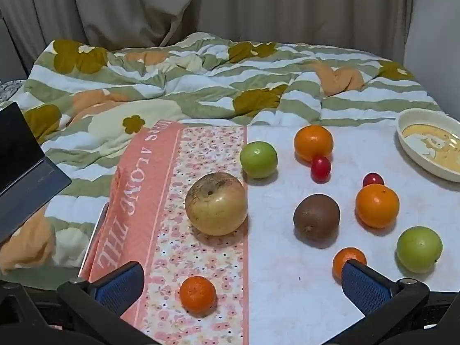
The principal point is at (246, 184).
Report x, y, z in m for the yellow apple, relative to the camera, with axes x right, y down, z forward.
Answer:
[-0.028, 0.011, 0.323]
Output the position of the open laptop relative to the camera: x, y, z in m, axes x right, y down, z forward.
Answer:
[-0.698, -0.067, 0.702]
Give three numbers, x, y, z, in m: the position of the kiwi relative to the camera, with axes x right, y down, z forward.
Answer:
[0.081, 0.028, 0.333]
